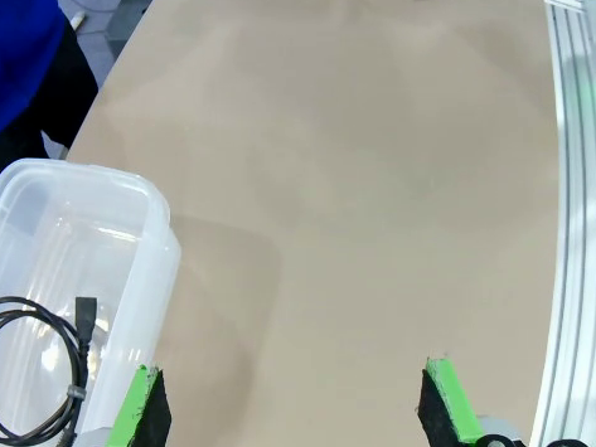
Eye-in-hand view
### How much distance separates the camera from the spot at pixel (590, 137)? No need to be exact. Tell me briefly.
Roughly 638 millimetres.

### How much distance separates the camera from the spot at pixel (200, 73)? No need to be exact. Tell me briefly.
Roughly 570 millimetres.

### How much distance separates the camera from the spot at pixel (521, 388)? No need to be exact. Tell me briefly.
Roughly 385 millimetres.

### How much distance separates the camera from the spot at pixel (8, 272)? No need to be exact. Tell me briefly.
Roughly 430 millimetres.

### How much distance separates the camera from the spot at pixel (411, 310)? No need to be exact. Tell me briefly.
Roughly 426 millimetres.

### How much distance separates the camera from the spot at pixel (323, 145)? No need to be exact. Tell me briefly.
Roughly 506 millimetres.

